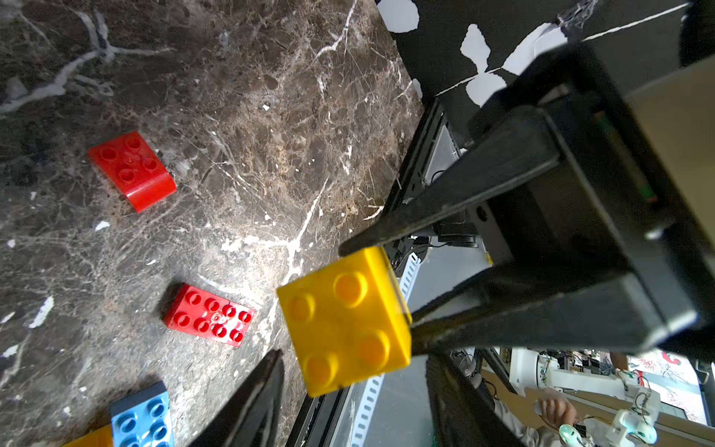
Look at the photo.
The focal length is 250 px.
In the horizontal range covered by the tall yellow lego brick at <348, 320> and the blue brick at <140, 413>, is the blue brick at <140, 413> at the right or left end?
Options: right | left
left
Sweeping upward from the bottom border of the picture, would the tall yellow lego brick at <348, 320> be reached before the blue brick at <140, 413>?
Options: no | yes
no
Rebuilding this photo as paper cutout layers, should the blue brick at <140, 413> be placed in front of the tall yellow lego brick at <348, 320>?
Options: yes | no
no
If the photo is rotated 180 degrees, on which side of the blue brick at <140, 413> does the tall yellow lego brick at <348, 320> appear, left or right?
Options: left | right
left
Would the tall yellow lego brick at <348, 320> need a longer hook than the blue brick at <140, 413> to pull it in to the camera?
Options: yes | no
no
